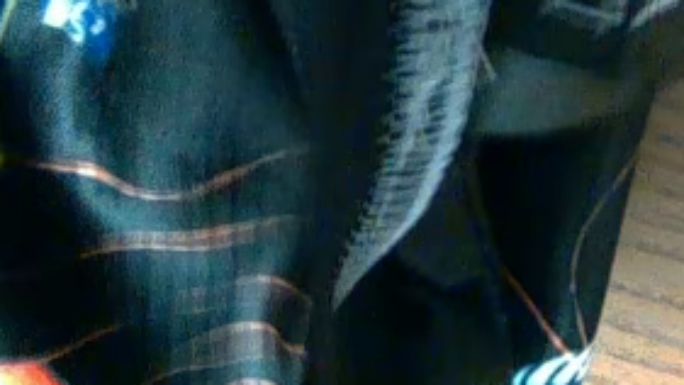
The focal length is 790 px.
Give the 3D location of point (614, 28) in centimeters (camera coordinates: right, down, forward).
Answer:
(3.0, -1.8, 8.6)

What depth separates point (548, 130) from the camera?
9.3cm

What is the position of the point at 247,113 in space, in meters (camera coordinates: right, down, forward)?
(-0.011, -0.009, 0.094)

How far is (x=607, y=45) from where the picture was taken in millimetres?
87

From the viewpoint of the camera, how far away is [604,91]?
0.091m

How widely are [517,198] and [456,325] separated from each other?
0.061 ft

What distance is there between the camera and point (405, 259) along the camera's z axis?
3.97 inches

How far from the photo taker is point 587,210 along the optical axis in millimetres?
97

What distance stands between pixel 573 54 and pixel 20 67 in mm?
65

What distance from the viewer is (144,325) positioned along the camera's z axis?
0.364 ft

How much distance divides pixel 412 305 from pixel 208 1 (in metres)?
0.046

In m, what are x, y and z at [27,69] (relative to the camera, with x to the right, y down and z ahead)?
(-0.038, -0.015, 0.095)

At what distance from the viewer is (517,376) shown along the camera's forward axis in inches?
4.17

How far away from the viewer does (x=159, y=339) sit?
112 millimetres

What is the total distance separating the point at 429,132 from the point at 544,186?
0.017 metres

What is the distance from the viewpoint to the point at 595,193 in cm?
9.6
